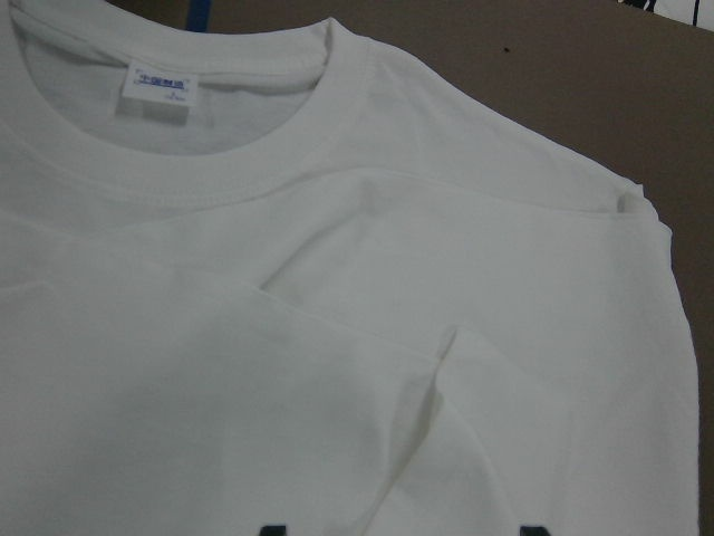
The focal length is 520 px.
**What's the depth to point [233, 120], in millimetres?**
247mm

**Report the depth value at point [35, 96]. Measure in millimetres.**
220mm

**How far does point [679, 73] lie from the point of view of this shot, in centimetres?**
38.1cm

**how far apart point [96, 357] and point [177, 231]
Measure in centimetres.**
5.9cm

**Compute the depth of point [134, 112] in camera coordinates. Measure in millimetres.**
233mm

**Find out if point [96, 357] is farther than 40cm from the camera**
no

